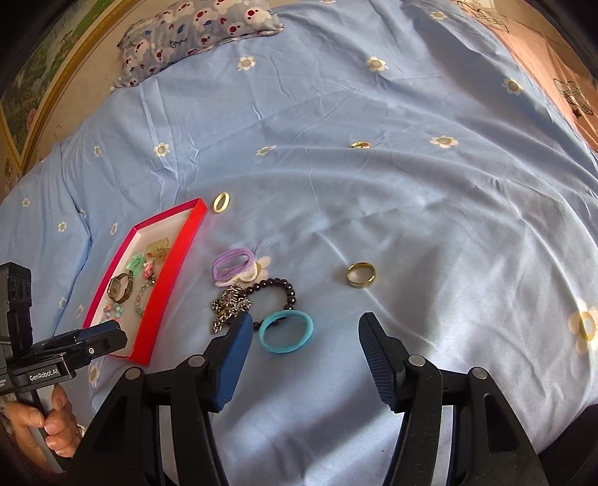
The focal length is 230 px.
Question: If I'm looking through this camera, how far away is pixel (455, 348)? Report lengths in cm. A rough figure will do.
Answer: 11 centimeters from the camera.

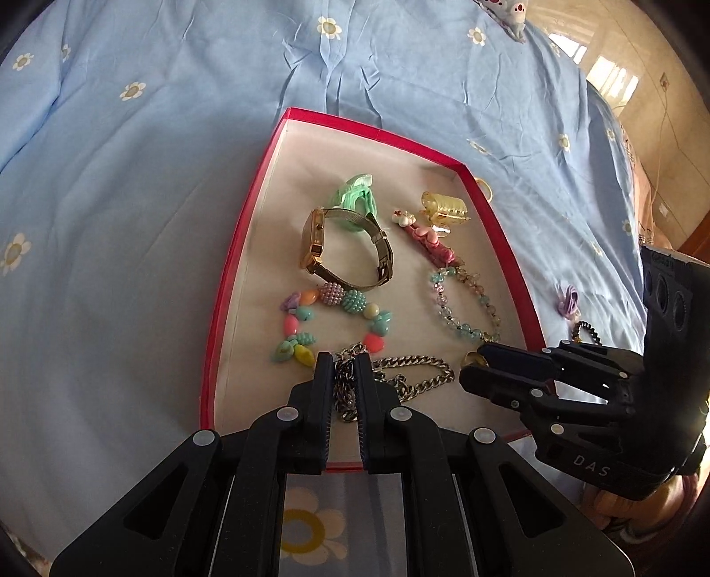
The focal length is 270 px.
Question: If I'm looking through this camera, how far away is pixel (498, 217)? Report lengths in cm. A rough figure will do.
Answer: 29 centimeters from the camera.

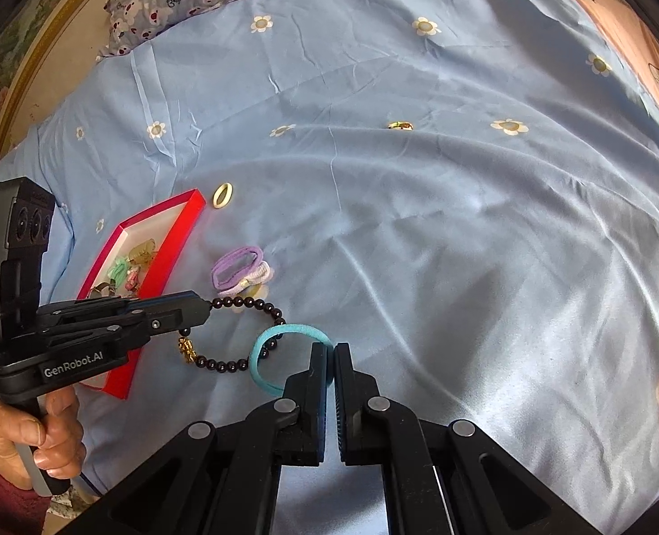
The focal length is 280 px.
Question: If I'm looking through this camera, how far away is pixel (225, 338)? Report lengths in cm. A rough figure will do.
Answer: 19 centimeters from the camera.

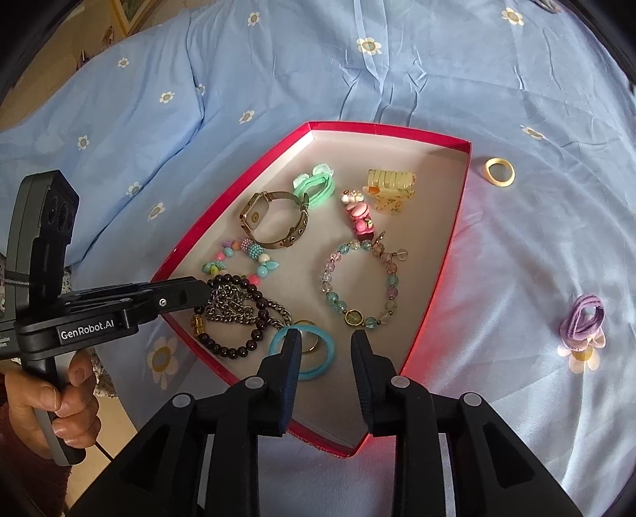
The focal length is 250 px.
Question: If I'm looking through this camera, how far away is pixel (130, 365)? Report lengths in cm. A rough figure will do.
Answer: 18 centimeters from the camera.

